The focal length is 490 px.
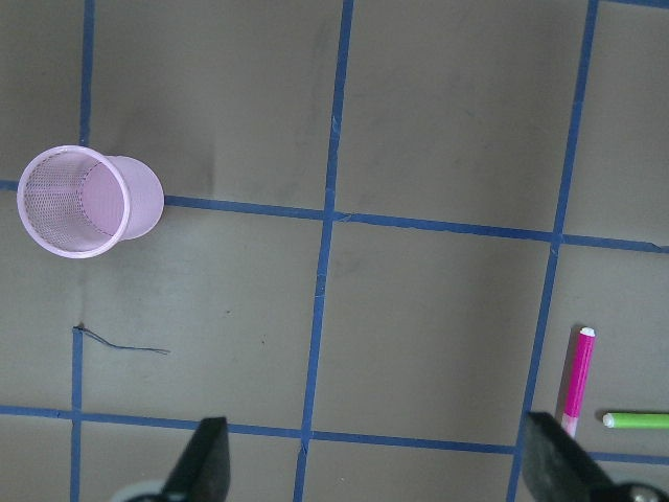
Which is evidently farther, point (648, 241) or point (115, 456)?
point (115, 456)

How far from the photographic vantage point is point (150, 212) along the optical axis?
0.44m

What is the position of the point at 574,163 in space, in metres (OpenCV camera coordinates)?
(0.237, -0.088, 0.481)

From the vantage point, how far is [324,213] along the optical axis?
487mm

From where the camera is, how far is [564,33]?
461mm

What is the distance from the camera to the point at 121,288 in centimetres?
50.1

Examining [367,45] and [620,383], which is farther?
[620,383]

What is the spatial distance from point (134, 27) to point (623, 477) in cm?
69.1

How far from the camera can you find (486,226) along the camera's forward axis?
19.29 inches

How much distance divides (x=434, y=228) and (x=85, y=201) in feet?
1.15

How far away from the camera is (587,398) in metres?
0.52

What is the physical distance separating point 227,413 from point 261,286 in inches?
5.76

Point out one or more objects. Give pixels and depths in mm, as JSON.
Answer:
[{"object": "green pen", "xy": [636, 419], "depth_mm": 515}]

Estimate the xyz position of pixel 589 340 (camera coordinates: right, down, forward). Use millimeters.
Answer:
(262, 91, 502)

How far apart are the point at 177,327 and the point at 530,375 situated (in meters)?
0.38

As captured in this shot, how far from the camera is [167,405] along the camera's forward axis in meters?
0.52

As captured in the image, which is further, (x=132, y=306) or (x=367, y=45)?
(x=132, y=306)

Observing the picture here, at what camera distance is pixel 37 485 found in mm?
537
